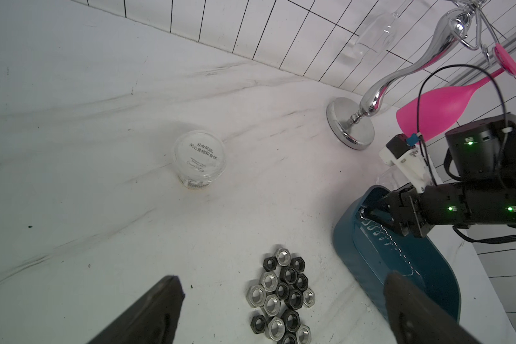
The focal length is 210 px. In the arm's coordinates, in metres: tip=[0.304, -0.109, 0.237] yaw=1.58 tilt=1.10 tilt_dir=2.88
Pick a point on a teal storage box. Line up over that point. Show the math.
Teal storage box: at (344, 250)
Where the gripper would land: (191, 298)
Error right in the image ≈ 0.229 m
Error up in the image ≈ 0.066 m
Image right, in the arm's axes = (cos(yaw), sin(yaw)) = (cos(1.58), sin(1.58)) = (-0.009, 1.000)
Image up, in the arm's axes = (-sin(yaw), cos(yaw)) = (-1.000, -0.009)
Move = error right × image right + error up × image up = 0.229 × (-0.009, 1.000) + 0.066 × (-1.000, -0.009) = (-0.068, 0.228) m
Target = tip + move = (0.304, -0.109) + (-0.068, 0.228) = (0.236, 0.119) m
Length of the move = √((-0.068)² + 0.228²) = 0.238 m
Lined up before the move (within 0.02 m)? 0.238 ≥ 0.02, so no
